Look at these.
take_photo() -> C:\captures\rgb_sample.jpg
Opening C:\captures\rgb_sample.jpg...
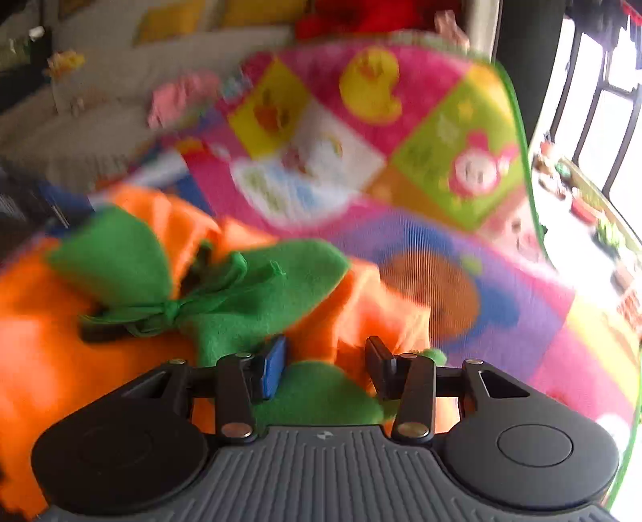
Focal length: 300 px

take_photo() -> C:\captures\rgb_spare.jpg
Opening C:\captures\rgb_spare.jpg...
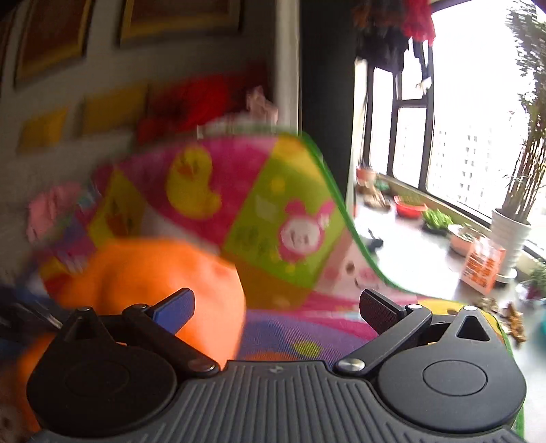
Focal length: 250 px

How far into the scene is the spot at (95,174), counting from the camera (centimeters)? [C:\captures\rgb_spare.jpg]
56.0 centimeters
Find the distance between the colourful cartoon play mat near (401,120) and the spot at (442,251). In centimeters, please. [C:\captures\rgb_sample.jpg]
27.6 centimeters
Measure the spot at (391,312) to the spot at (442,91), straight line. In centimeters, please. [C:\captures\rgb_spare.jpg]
269.7 centimeters
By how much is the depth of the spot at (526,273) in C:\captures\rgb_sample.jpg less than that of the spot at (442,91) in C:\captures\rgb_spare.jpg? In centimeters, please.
156.6 centimeters
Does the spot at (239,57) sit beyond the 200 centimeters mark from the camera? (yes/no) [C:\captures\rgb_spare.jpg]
no
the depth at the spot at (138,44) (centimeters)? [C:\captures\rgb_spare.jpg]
89.5 centimeters
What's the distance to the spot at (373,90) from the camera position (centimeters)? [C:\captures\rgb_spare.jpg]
286.9 centimeters
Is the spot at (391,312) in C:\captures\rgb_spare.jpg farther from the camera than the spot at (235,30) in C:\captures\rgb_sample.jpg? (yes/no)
no
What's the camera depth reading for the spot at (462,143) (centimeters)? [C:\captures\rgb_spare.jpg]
175.7 centimeters
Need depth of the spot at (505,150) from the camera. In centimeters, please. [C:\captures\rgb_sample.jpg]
38.6 centimeters
